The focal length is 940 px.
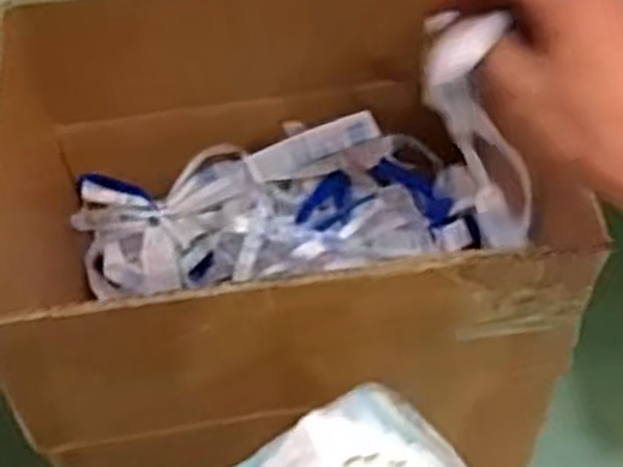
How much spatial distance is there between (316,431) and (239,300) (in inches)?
5.65

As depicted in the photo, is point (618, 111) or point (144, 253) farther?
point (144, 253)

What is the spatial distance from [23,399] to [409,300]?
220 millimetres

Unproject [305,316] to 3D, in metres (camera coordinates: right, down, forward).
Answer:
(-0.003, 0.044, 0.508)

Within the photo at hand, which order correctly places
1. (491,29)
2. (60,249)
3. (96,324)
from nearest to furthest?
(491,29) → (96,324) → (60,249)

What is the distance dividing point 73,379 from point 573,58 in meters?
0.32

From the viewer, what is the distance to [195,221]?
735mm

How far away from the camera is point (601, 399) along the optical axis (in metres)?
0.85

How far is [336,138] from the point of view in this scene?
724 millimetres

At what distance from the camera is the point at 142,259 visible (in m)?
0.71

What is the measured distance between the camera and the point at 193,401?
21.95 inches

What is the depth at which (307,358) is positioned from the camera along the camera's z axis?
1.748ft

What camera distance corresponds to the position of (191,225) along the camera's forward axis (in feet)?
2.41

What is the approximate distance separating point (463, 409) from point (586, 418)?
289mm

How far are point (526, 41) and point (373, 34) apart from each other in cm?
28.0

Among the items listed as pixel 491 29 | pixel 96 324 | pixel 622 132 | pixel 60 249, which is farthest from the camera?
pixel 60 249

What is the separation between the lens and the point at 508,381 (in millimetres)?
599

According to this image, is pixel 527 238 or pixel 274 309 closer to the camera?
pixel 274 309

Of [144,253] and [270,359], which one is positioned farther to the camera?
[144,253]

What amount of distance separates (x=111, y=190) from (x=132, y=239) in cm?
5.2

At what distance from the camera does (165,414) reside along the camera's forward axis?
1.851ft

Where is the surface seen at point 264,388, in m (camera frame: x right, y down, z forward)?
(-0.027, 0.089, 0.552)

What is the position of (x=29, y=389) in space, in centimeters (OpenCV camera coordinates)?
(-15.4, 8.5, 52.4)
